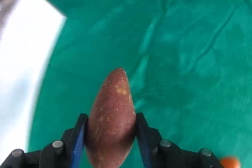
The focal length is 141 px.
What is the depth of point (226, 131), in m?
0.12
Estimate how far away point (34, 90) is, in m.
0.22
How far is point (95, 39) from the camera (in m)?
0.21
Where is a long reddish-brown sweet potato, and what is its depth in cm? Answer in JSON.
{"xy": [111, 125], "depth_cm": 9.3}
